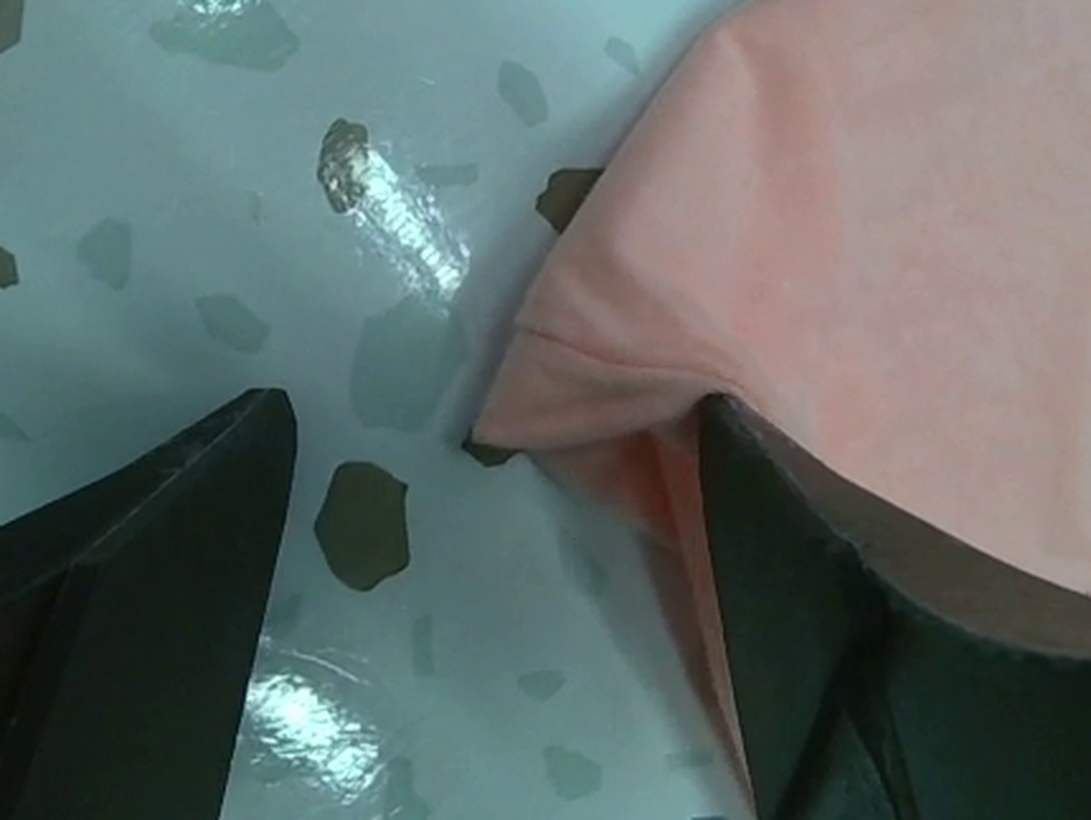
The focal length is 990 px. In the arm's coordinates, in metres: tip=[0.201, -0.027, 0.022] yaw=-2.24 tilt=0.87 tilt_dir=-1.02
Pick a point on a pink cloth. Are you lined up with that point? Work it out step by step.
Pink cloth: pixel (978, 204)
Where the gripper would land if lowered straight down: (459, 409)
Gap right in the picture ≈ 0.111 m
Gap up in the picture ≈ 0.034 m
Picture right, in the arm's axes = (cos(yaw), sin(yaw)) = (cos(-2.24), sin(-2.24)) = (-0.620, -0.784)
Picture up, in the arm's axes = (-sin(yaw), cos(yaw)) = (0.784, -0.620)
Move = gap right · picture right + gap up · picture up = 0.111 · (-0.620, -0.784) + 0.034 · (0.784, -0.620) = (-0.042, -0.108) m
New position = tip + move = (0.201, -0.027) + (-0.042, -0.108) = (0.159, -0.135) m
Distance to move = √((-0.042)² + (-0.108)²) = 0.116 m
Lined up (within 0.02 m)? 0.116 ≥ 0.02, so no
